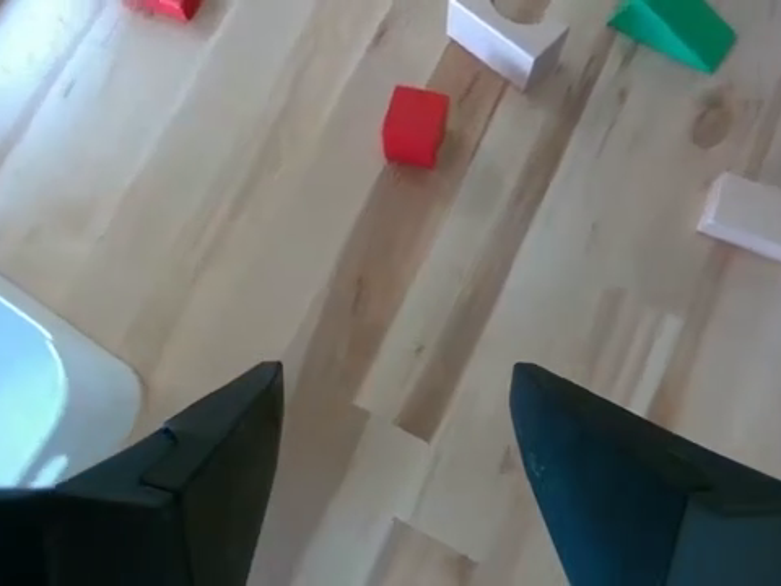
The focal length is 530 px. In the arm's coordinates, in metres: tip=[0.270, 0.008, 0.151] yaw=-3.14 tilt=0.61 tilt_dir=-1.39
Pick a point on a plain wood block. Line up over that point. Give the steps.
Plain wood block: at (514, 48)
Where the gripper would land: (418, 415)
Gap right in the picture ~ 0.057 m
Gap up in the picture ~ 0.189 m
Picture right, in the arm's axes = (cos(yaw), sin(yaw)) = (cos(-3.14), sin(-3.14)) = (-1.000, -0.002)
Picture up, in the arm's axes = (-sin(yaw), cos(yaw)) = (0.002, -1.000)
Move = gap right * picture right + gap up * picture up = 0.057 * (-1.000, -0.002) + 0.189 * (0.002, -1.000) = (-0.057, -0.189) m
Target = tip + move = (0.270, 0.008) + (-0.057, -0.189) = (0.213, -0.181) m
Distance to move = sqrt((-0.057)**2 + (-0.189)**2) = 0.197 m
Lined up to begin with (within 0.02 m)? 0.197 >= 0.02, so no
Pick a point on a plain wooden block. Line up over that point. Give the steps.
Plain wooden block: at (775, 222)
Where the gripper would land: (418, 415)
Gap right in the picture ~ 0.177 m
Gap up in the picture ~ 0.092 m
Picture right, in the arm's axes = (cos(yaw), sin(yaw)) = (cos(-3.14), sin(-3.14)) = (-1.000, -0.002)
Picture up, in the arm's axes = (-sin(yaw), cos(yaw)) = (0.002, -1.000)
Move = gap right * picture right + gap up * picture up = 0.177 * (-1.000, -0.002) + 0.092 * (0.002, -1.000) = (-0.177, -0.092) m
Target = tip + move = (0.270, 0.008) + (-0.177, -0.092) = (0.093, -0.084) m
Distance to move = sqrt((-0.177)**2 + (-0.092)**2) = 0.199 m
Lined up to begin with (within 0.02 m)? 0.199 >= 0.02, so no
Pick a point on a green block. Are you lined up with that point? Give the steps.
Green block: at (671, 38)
Where the gripper would land: (418, 415)
Gap right in the picture ~ 0.144 m
Gap up in the picture ~ 0.202 m
Picture right, in the arm's axes = (cos(yaw), sin(yaw)) = (cos(-3.14), sin(-3.14)) = (-1.000, -0.002)
Picture up, in the arm's axes = (-sin(yaw), cos(yaw)) = (0.002, -1.000)
Move = gap right * picture right + gap up * picture up = 0.144 * (-1.000, -0.002) + 0.202 * (0.002, -1.000) = (-0.144, -0.202) m
Target = tip + move = (0.270, 0.008) + (-0.144, -0.202) = (0.126, -0.194) m
Distance to move = sqrt((-0.144)**2 + (-0.202)**2) = 0.248 m
Lined up (within 0.02 m)? 0.248 >= 0.02, so no
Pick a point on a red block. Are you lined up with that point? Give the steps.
Red block: at (417, 113)
Where the gripper would land: (418, 415)
Gap right in the picture ~ 0.004 m
Gap up in the picture ~ 0.152 m
Picture right, in the arm's axes = (cos(yaw), sin(yaw)) = (cos(-3.14), sin(-3.14)) = (-1.000, -0.002)
Picture up, in the arm's axes = (-sin(yaw), cos(yaw)) = (0.002, -1.000)
Move = gap right * picture right + gap up * picture up = 0.004 * (-1.000, -0.002) + 0.152 * (0.002, -1.000) = (-0.004, -0.152) m
Target = tip + move = (0.270, 0.008) + (-0.004, -0.152) = (0.266, -0.144) m
Distance to move = sqrt((-0.004)**2 + (-0.152)**2) = 0.152 m
Lined up (within 0.02 m)? 0.152 >= 0.02, so no
